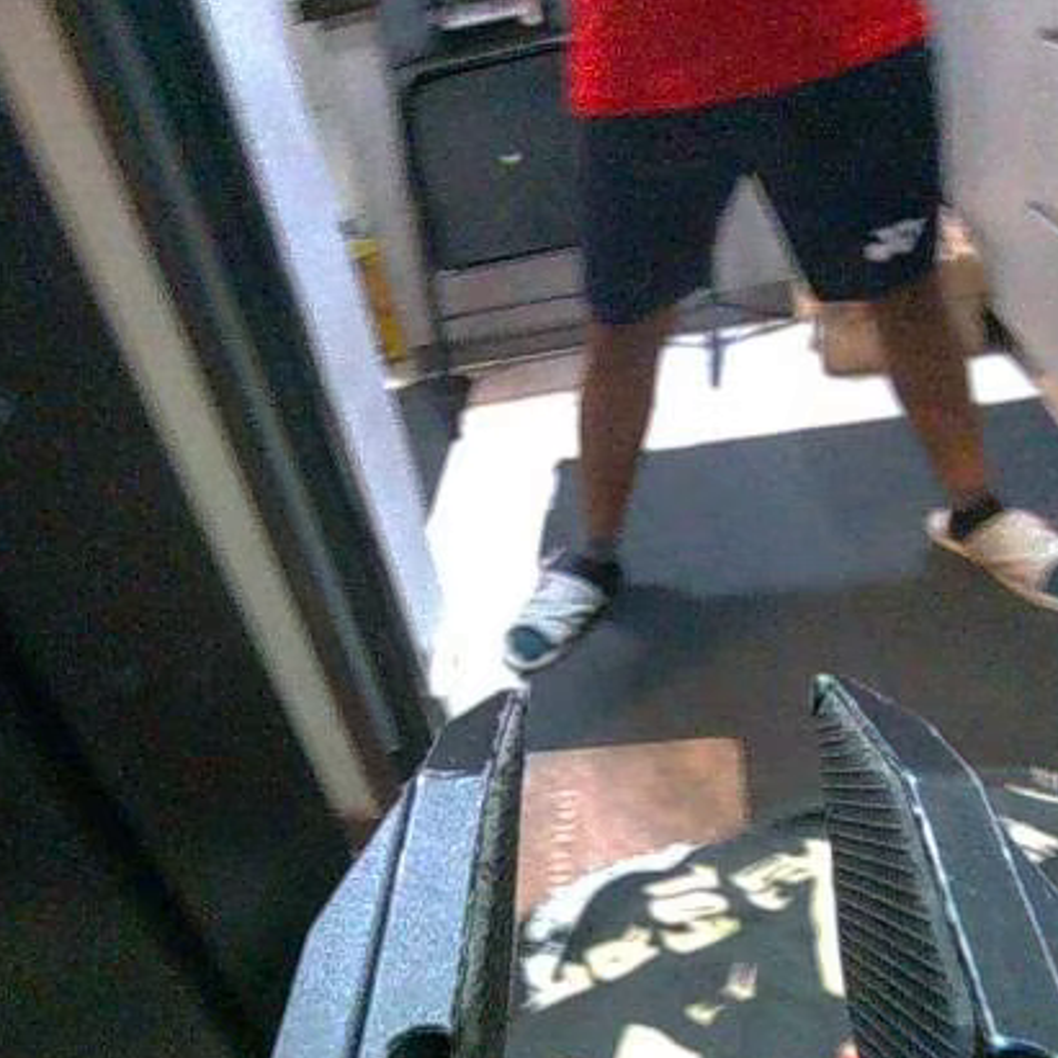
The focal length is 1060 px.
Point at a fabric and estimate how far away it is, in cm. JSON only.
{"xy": [660, 39], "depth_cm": 100.8}
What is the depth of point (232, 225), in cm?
91.5
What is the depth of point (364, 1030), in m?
0.070
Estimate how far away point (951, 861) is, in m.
0.080
